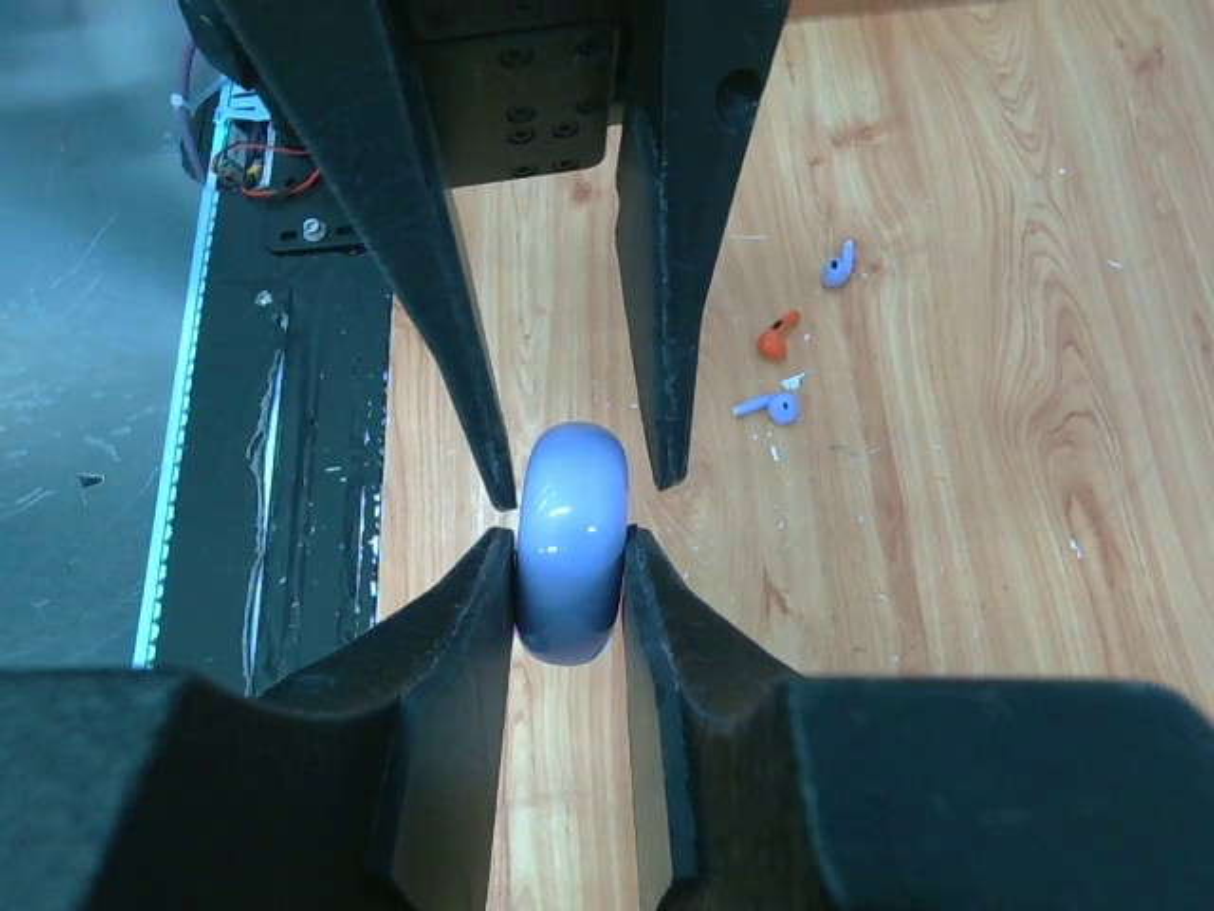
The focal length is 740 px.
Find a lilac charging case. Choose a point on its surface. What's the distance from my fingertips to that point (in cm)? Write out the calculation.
Where the fingertips would meet: at (569, 548), depth ~ 14.9 cm
Lilac charging case: at (575, 488), depth ~ 13.3 cm
Ahead = object depth - fingertip depth = 13.3 - 14.9 = -1.6 cm
Right of the fingertips ~ 0.2 cm
Down from the fingertips ~ -1.3 cm
Total distance = sqrt(ahead**2 + right**2 + down**2) = sqrt((-1.6)**2 + 0.2**2 + (-1.3)**2) = 2.1 cm
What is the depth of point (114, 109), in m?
0.500
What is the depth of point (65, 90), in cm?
50.8
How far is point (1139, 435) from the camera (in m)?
0.373
